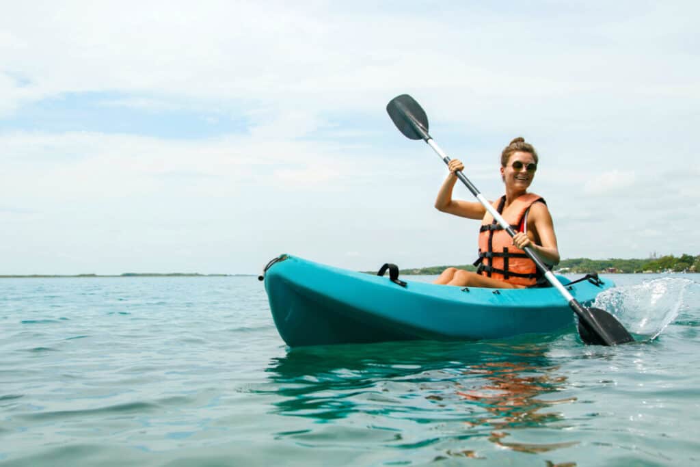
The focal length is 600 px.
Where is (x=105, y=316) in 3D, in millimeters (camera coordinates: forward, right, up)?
(8031, -3251, -1109)

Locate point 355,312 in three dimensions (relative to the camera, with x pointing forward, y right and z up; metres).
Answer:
(4.19, 0.04, -0.55)

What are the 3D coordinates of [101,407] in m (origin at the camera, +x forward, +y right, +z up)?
(2.82, -1.16, -0.81)

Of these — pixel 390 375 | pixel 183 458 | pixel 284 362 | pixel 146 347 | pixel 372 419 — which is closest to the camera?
pixel 183 458

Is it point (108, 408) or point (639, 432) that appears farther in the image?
point (108, 408)

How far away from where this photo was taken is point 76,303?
36.5 feet

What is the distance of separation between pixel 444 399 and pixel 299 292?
157 cm

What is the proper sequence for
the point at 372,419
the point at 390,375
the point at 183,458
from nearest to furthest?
the point at 183,458
the point at 372,419
the point at 390,375

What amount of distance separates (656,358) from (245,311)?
6.39 meters

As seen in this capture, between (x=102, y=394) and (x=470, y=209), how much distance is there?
142 inches

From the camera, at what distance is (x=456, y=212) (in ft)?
18.4

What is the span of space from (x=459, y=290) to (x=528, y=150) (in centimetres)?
142

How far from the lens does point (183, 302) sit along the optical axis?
11.7m

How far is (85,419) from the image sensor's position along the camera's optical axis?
2.61 metres

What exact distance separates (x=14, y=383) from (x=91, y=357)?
0.95m

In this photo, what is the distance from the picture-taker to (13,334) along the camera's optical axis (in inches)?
237

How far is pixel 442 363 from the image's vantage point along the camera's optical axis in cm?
376

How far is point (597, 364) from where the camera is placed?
12.3 feet

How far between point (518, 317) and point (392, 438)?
279cm

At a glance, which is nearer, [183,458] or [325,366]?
[183,458]

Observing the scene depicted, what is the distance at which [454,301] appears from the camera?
440 centimetres

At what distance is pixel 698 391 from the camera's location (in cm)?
298

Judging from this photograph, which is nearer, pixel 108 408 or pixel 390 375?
pixel 108 408
